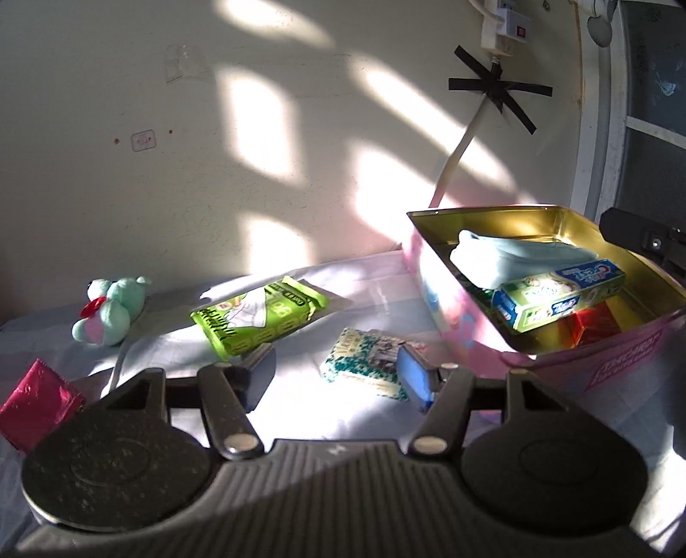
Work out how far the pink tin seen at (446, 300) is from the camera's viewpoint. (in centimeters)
Roughly 29.2 cm from the viewpoint.
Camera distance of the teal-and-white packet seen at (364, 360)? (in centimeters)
About 25.6 cm from the camera.
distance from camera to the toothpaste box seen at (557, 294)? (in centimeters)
The camera is 25.2 cm from the toothpaste box seen at (557, 294).
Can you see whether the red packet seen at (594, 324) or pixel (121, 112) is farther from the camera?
That would be pixel (121, 112).
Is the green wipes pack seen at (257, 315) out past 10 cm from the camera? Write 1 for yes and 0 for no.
1
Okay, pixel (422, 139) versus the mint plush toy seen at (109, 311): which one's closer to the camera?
Should be the mint plush toy seen at (109, 311).
